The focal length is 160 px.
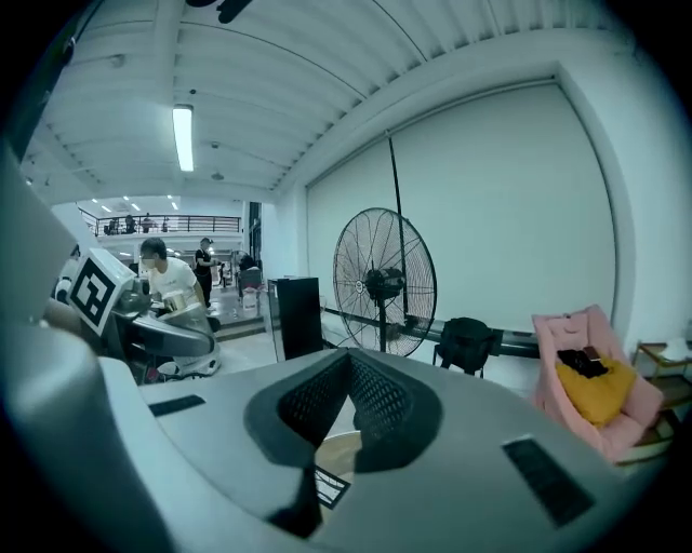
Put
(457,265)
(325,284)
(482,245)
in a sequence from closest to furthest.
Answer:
(482,245) < (457,265) < (325,284)

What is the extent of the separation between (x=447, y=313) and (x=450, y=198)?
39.10 inches

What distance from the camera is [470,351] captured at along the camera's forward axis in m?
0.94

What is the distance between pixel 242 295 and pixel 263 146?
9.814 feet

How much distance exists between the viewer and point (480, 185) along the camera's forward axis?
1002 millimetres

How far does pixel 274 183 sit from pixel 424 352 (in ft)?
12.67

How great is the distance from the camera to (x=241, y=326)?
8.638ft

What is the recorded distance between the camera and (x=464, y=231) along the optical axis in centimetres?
115.1

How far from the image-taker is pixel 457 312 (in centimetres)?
122.0

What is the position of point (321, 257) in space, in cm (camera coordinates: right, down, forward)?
(-43.6, -17.7, 256.3)

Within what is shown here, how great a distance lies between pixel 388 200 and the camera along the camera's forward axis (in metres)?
1.62

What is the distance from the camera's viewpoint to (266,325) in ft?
9.19

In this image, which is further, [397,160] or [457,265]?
[397,160]

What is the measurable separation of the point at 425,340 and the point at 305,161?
2.94m

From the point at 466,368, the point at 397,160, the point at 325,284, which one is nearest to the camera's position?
the point at 466,368

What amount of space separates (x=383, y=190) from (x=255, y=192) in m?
2.96

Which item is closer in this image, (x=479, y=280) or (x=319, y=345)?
(x=479, y=280)

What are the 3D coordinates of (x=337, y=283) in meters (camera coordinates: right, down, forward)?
(-0.076, 0.098, 1.083)

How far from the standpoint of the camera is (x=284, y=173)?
278.2 centimetres

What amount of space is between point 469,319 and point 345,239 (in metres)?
1.14

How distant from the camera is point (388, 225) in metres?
0.78

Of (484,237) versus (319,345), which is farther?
(319,345)

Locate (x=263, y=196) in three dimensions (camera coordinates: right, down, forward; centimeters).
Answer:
(-193.4, -163.7, 327.9)
